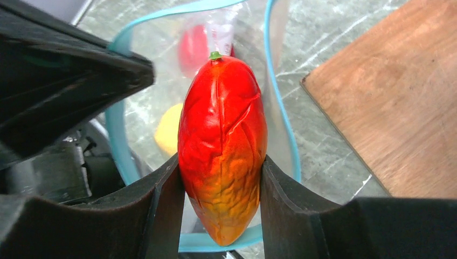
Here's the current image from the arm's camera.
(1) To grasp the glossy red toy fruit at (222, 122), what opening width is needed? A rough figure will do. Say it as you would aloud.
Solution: Four centimetres.
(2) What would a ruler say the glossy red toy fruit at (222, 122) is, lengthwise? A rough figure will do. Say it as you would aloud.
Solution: Ten centimetres.
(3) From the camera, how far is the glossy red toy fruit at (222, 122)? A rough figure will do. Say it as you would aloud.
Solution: Ten centimetres.
